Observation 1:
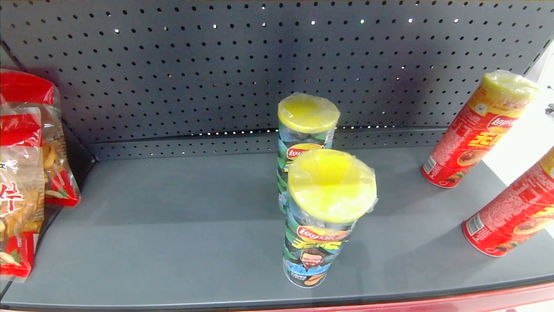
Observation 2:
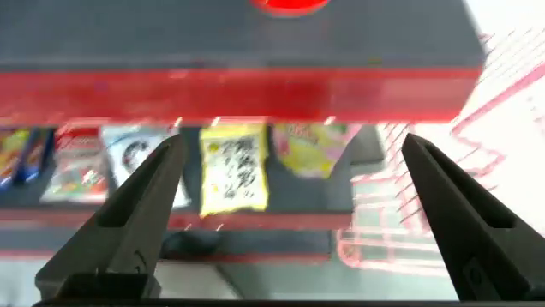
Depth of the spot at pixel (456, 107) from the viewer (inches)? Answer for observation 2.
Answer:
approx. 7.6 inches
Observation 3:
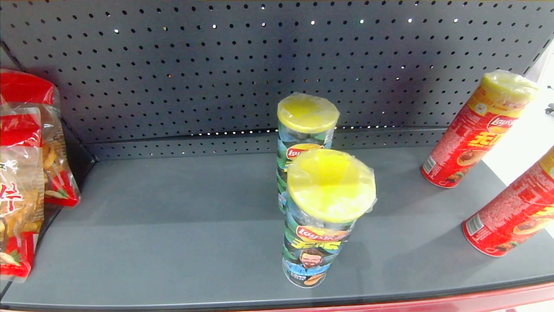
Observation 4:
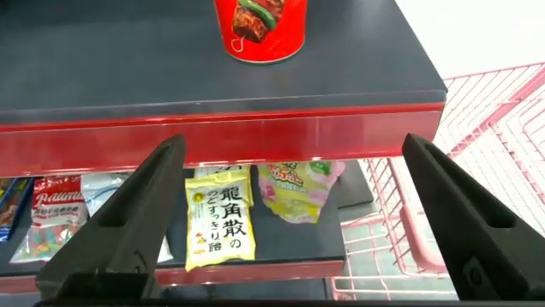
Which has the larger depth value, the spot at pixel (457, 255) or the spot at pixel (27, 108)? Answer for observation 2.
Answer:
the spot at pixel (27, 108)
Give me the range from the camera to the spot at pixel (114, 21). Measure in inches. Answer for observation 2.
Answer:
approx. 8.1 inches
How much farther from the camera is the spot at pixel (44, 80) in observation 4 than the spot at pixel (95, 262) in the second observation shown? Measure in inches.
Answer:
6.0 inches
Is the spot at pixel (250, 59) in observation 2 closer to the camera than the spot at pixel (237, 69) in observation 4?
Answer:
yes
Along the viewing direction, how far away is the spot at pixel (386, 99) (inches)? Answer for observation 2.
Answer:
approx. 7.5 inches
